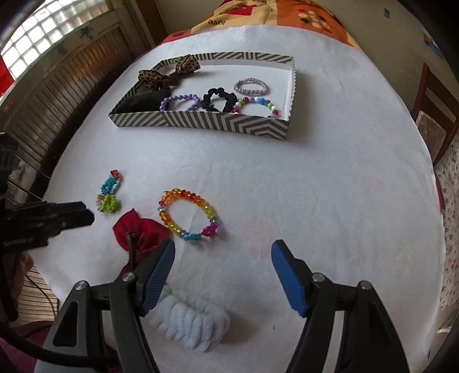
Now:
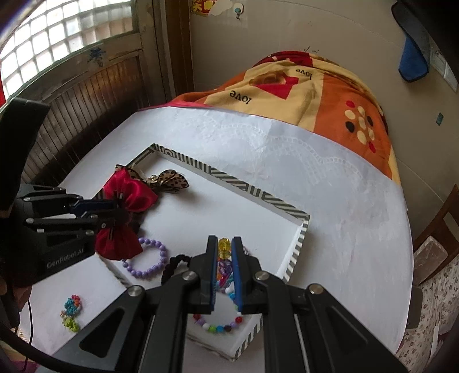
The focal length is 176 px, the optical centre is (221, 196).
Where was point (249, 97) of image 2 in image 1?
[223, 21]
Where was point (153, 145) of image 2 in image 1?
[161, 61]
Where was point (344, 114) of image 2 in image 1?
[298, 15]
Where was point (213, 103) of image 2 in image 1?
[198, 30]
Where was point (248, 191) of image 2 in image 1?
[244, 57]
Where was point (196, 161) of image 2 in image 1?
[201, 54]
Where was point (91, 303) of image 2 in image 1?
[133, 167]
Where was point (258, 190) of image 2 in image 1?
[251, 53]
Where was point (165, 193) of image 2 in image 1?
[182, 79]
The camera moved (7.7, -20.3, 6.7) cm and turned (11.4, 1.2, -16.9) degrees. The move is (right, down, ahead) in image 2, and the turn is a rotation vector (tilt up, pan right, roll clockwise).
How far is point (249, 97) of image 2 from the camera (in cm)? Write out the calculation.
Same point in image 1: (223, 21)
Lens distortion: too large to triangulate
Depth by eye ≈ 36.4 cm
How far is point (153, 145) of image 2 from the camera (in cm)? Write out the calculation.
Same point in image 1: (161, 61)
Lens distortion: too large to triangulate
Depth by eye ≈ 33.6 cm
